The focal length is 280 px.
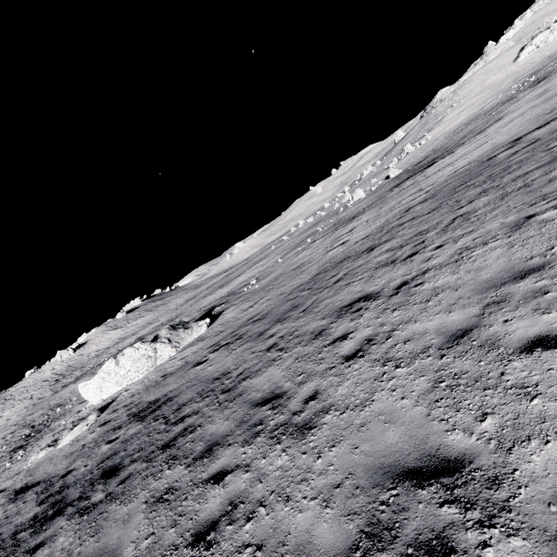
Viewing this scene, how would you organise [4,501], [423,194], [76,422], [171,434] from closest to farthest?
[171,434]
[4,501]
[423,194]
[76,422]

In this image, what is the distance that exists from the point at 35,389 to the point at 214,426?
71994 millimetres

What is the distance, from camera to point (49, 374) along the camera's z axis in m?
62.9

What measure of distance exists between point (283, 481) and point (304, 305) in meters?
7.69

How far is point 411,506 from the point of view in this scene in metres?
3.04

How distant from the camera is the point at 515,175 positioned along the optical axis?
9914 millimetres

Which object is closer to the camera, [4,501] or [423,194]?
[4,501]

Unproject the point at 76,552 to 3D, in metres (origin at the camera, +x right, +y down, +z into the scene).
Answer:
(-4.21, 5.70, 5.80)

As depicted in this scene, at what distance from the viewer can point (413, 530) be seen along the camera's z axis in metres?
2.84

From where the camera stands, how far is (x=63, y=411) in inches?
992

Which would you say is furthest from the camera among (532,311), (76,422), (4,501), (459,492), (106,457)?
(76,422)

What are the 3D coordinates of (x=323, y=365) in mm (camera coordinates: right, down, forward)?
(1083, 2093, 6730)

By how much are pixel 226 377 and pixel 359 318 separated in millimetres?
5250

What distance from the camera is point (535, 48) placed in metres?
53.4

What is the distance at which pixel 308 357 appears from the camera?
752 centimetres

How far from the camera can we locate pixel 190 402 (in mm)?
9852

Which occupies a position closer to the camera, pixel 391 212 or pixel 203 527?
pixel 203 527

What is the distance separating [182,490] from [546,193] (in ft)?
37.0

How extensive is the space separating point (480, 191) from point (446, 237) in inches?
145

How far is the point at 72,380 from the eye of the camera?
1842 inches

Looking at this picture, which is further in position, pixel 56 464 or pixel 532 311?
pixel 56 464

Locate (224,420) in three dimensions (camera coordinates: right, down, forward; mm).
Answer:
(-1408, 3682, 7207)

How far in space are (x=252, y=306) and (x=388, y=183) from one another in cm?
2765
